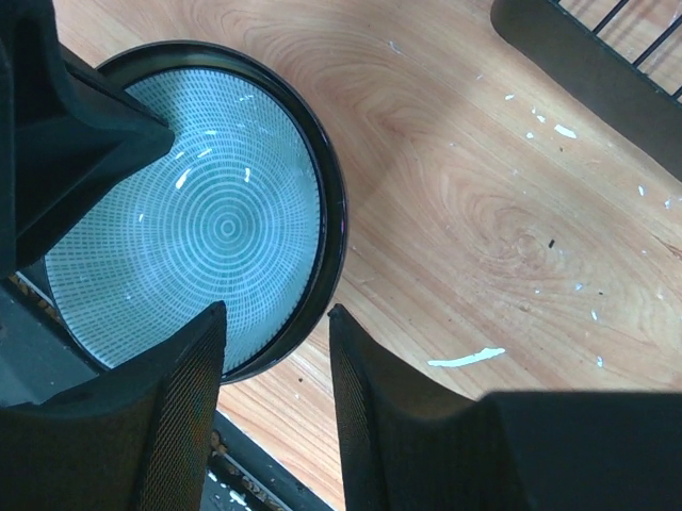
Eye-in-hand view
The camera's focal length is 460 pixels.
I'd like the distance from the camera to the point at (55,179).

~128 mm

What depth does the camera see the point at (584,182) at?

~199 mm

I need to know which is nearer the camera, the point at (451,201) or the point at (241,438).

The point at (451,201)

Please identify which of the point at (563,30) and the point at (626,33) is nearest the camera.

The point at (563,30)

